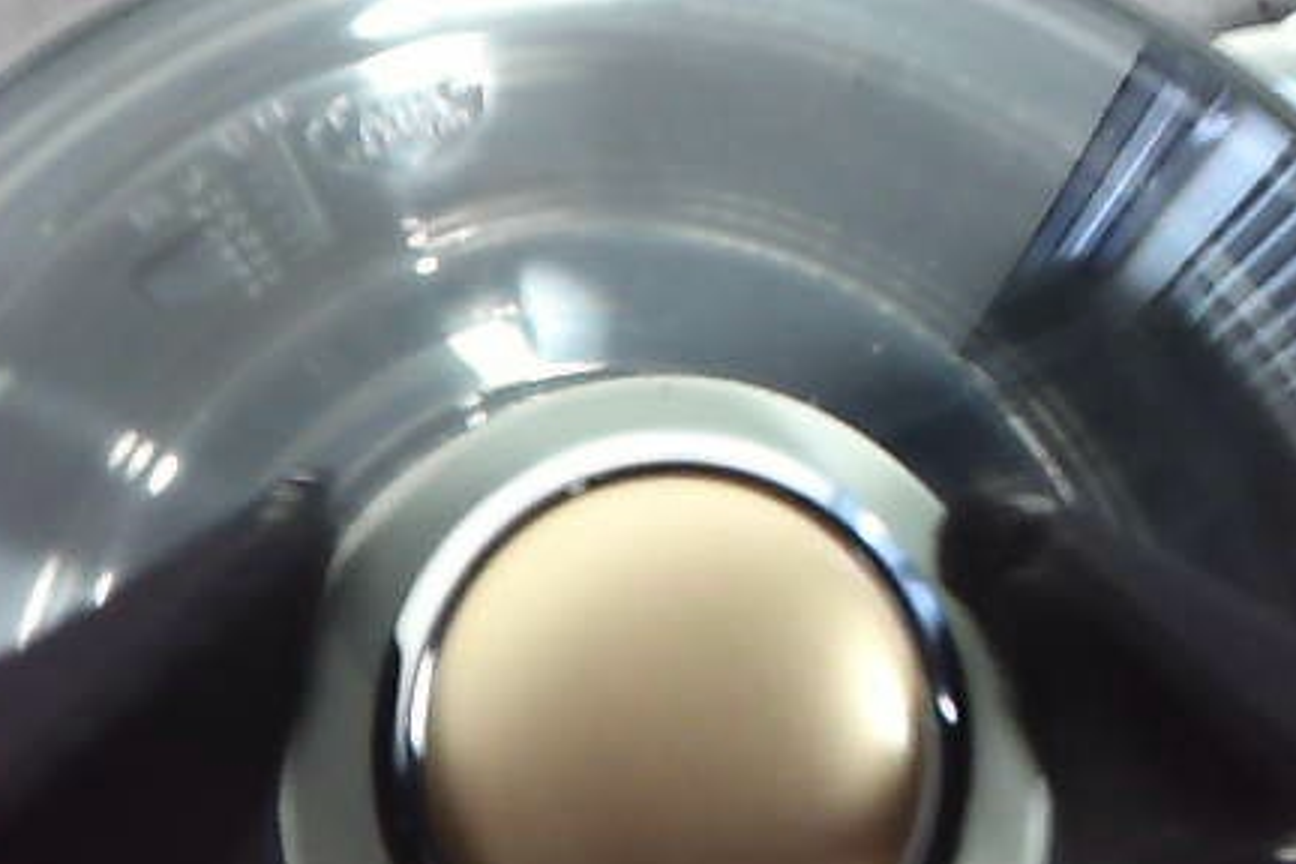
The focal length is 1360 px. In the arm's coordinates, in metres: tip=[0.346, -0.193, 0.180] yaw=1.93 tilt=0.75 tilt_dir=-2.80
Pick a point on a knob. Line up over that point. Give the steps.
Knob: pixel (670, 721)
Going straight down, the gripper lands at: (655, 513)
Gap right in the image ≈ 0.001 m
Gap up in the image ≈ -0.021 m
Image right, in the arm's axes = (cos(yaw), sin(yaw)) = (cos(1.93), sin(1.93)) = (-0.352, 0.936)
Image up, in the arm's axes = (-sin(yaw), cos(yaw)) = (-0.936, -0.352)
Move = gap right × image right + gap up × image up = 0.001 × (-0.352, 0.936) + (-0.021) × (-0.936, -0.352) = (0.019, 0.008) m
New position = tip + move = (0.346, -0.193) + (0.019, 0.008) = (0.365, -0.185) m
Length of the move = √(0.019² + 0.008²) = 0.021 m
Already lined up (within 0.02 m)? 0.021 ≥ 0.02, so no
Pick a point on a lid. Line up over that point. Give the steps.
Lid: pixel (577, 208)
Going straight down, the gripper lands at: (655, 513)
Gap right in the image ≈ -0.012 m
Gap up in the image ≈ 0.065 m
Image right, in the arm's axes = (cos(yaw), sin(yaw)) = (cos(1.93), sin(1.93)) = (-0.352, 0.936)
Image up, in the arm's axes = (-sin(yaw), cos(yaw)) = (-0.936, -0.352)
Move = gap right × image right + gap up × image up = -0.012 × (-0.352, 0.936) + 0.065 × (-0.936, -0.352) = (-0.057, -0.034) m
New position = tip + move = (0.346, -0.193) + (-0.057, -0.034) = (0.289, -0.227) m
Length of the move = √((-0.057)² + (-0.034)²) = 0.066 m
Already lined up (within 0.02 m)? 0.066 ≥ 0.02, so no
